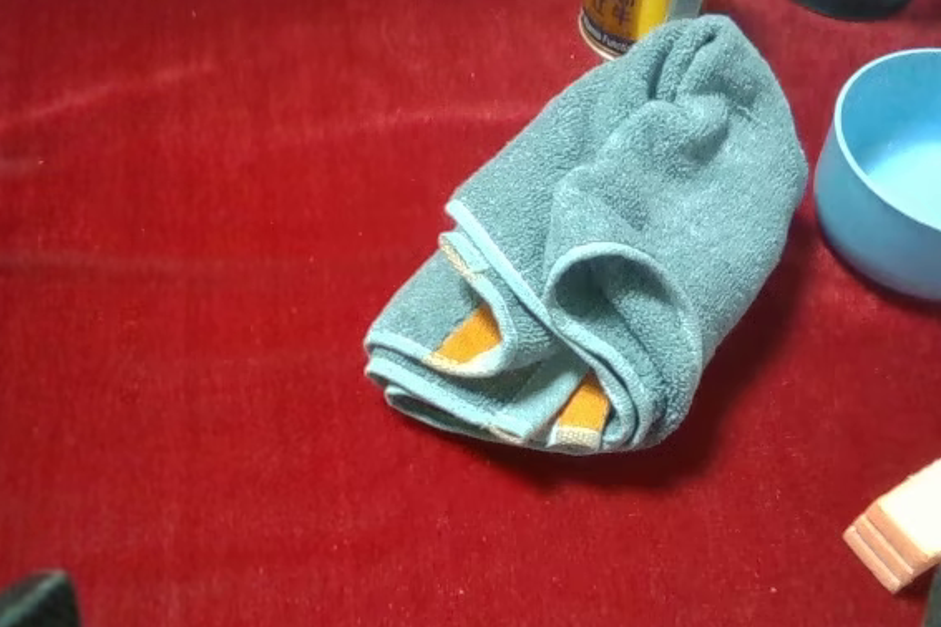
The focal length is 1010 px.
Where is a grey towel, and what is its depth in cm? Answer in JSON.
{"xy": [616, 238], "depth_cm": 35.3}
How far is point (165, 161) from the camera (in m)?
0.48
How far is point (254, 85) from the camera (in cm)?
50.7
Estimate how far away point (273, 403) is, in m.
0.41
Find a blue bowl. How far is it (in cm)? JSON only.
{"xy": [903, 186], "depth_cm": 48.6}
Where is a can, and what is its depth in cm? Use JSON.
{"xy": [623, 12], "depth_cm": 50.9}
